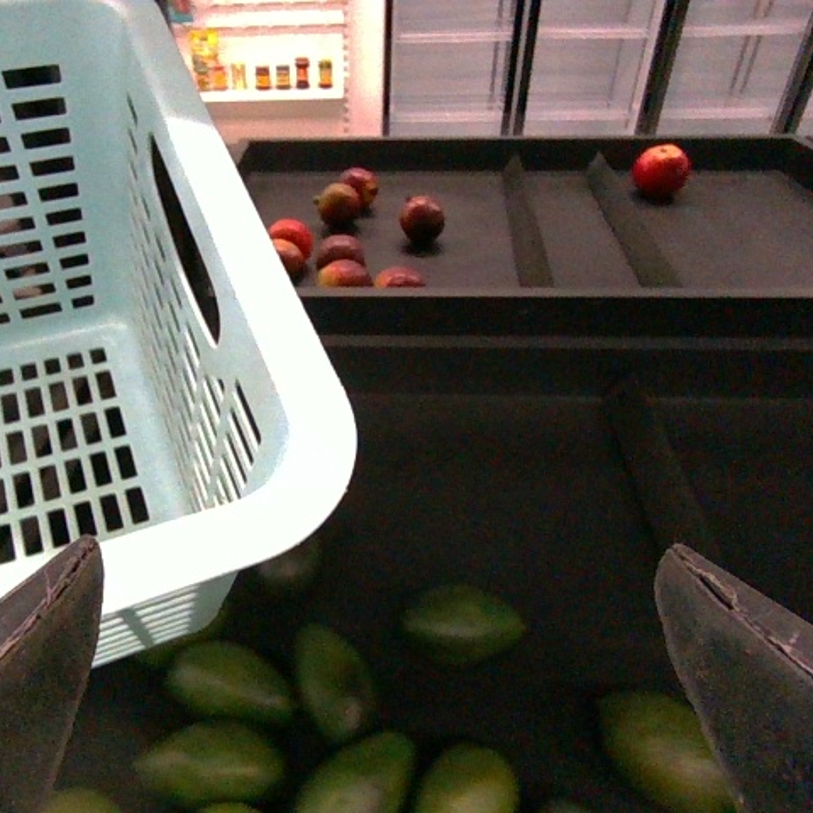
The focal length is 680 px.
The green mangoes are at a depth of 19.5 inches.
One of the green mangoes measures 2.5 inches across.
